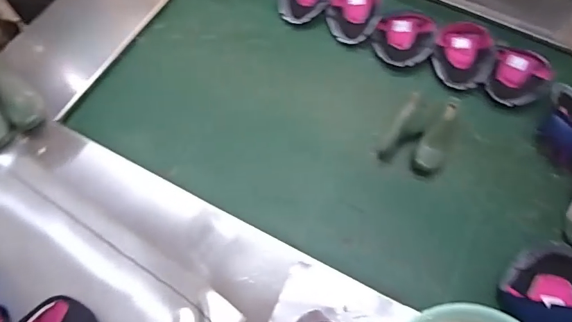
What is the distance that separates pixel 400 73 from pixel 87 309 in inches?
33.31

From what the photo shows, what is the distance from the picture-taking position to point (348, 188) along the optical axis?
90.8cm

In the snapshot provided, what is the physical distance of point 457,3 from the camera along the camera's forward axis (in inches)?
44.68

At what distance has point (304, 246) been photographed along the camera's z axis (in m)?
0.86

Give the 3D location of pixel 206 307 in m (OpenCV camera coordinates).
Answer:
(-0.141, 0.261, 0.748)

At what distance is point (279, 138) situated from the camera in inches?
36.70

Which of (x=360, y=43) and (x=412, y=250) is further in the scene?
(x=360, y=43)

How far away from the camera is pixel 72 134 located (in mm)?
920

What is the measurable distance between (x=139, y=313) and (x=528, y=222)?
2.622ft

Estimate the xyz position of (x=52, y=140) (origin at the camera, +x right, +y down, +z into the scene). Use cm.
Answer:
(-50.8, -4.5, 90.4)

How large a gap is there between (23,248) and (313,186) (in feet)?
1.88

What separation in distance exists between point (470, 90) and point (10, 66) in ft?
3.50

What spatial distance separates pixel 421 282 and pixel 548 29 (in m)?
0.75

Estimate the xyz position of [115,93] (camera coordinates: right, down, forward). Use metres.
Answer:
(-0.404, -0.160, 0.982)

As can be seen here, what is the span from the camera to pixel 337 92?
3.212 ft

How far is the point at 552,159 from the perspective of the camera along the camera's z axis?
939 millimetres

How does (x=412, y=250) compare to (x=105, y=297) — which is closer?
(x=105, y=297)

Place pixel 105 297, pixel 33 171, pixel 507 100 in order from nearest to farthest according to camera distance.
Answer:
pixel 105 297
pixel 33 171
pixel 507 100

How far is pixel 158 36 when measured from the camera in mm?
1041

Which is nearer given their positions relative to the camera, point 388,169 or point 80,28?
point 388,169

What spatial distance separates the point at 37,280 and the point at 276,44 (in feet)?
2.38

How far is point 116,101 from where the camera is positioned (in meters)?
0.97

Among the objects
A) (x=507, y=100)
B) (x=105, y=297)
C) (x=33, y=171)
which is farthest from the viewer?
(x=507, y=100)
